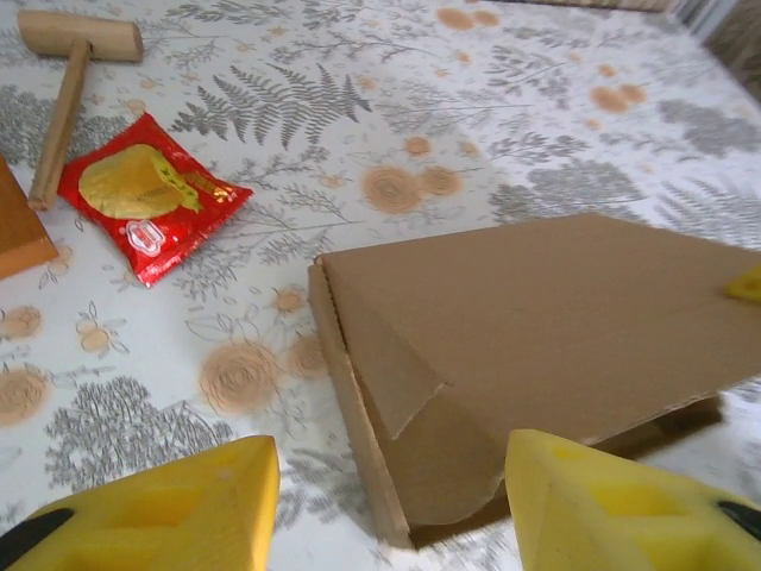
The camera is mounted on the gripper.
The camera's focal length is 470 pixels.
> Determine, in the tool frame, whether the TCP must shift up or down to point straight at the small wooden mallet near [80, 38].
Up
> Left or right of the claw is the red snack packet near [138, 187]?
Left
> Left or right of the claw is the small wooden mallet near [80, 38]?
Left
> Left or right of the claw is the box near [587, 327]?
Right
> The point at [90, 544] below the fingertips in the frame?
Yep
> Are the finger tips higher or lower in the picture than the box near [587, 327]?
Lower
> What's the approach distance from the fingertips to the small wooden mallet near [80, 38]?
30 centimeters
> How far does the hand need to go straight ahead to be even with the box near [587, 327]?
8 centimeters
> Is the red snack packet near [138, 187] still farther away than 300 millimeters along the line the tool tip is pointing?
Nope
